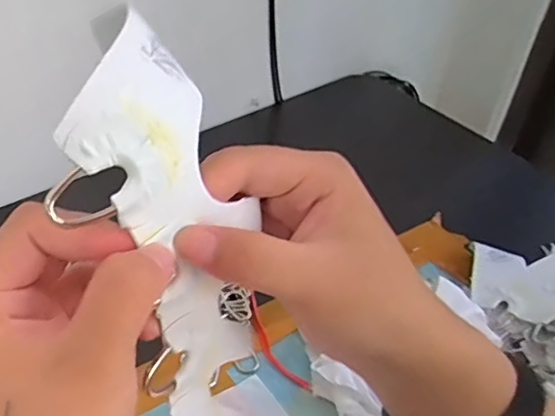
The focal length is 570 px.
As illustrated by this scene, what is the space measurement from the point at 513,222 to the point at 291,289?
49.4cm

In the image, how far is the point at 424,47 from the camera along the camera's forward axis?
97.7cm

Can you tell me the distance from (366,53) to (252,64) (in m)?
0.346

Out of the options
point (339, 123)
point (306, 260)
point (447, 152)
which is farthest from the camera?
point (339, 123)

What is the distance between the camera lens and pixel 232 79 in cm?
73.0

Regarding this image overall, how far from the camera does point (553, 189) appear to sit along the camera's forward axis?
0.640 meters

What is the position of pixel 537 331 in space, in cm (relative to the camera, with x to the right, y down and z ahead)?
(19.5, 9.6, 46.5)

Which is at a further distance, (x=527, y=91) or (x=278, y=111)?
(x=527, y=91)

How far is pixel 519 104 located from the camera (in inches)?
38.68

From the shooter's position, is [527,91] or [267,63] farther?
[527,91]

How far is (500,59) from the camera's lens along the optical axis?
0.945 metres

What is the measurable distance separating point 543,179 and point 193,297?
1.780 feet

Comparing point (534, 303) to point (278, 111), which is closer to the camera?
point (534, 303)

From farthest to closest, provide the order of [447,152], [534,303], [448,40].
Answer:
[448,40] > [447,152] > [534,303]

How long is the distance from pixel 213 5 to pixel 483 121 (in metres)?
0.518

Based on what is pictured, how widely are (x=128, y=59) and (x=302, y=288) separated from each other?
9.7 centimetres

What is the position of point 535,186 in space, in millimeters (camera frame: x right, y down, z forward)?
(258, -18, 643)

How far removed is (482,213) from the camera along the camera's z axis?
2.163 feet

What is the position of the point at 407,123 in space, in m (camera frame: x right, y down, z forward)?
(0.151, -0.099, 0.736)

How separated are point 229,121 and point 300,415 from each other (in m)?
0.433

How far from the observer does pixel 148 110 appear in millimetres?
185

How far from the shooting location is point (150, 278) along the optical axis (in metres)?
0.171

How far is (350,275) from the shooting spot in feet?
0.716
